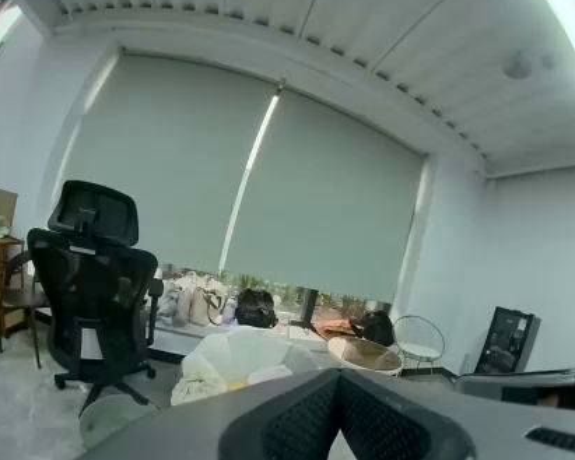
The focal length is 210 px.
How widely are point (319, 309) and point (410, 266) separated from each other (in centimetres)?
107.9

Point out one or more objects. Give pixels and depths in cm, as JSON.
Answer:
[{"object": "cream garment", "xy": [197, 386], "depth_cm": 83.2}]

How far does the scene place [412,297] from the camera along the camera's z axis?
178.4 cm

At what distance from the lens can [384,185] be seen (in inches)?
80.54

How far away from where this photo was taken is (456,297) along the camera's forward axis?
1.91 meters

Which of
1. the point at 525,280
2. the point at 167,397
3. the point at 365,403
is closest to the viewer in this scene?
the point at 365,403

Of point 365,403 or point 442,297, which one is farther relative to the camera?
point 442,297

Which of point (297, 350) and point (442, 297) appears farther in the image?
point (442, 297)

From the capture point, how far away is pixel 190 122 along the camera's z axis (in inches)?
69.65

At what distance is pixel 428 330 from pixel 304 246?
1.52 m

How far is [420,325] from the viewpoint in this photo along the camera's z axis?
1706 mm

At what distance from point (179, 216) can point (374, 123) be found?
203.8 cm

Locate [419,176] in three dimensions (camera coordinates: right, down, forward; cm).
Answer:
(147.9, -67.3, 215.2)

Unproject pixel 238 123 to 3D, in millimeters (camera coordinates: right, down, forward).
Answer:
(-444, -927, 1836)

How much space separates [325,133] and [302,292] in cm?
156.5

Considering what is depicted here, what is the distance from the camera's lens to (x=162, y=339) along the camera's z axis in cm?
145.0

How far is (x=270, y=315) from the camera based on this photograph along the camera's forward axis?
5.578 ft

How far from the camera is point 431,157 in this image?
2096mm
